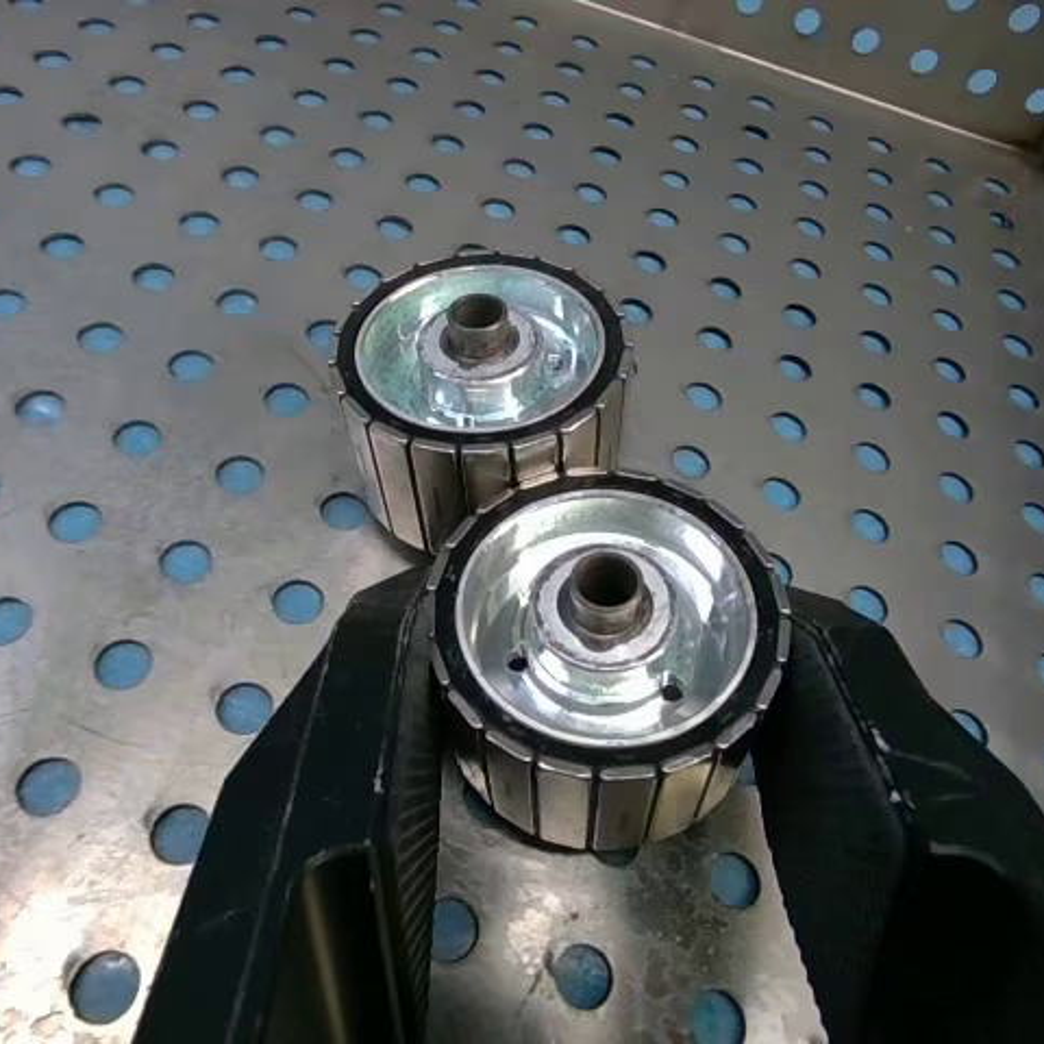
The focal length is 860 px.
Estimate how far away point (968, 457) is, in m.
0.16
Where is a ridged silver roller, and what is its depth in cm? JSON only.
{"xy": [486, 364], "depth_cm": 10.8}
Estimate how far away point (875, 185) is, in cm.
20.7
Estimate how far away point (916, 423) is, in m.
0.16
